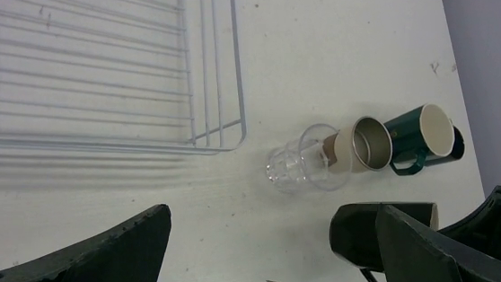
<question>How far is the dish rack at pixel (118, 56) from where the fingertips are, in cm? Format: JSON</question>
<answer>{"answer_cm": 34.8}</answer>
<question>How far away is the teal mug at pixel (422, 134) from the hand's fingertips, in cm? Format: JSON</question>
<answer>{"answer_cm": 41.7}</answer>
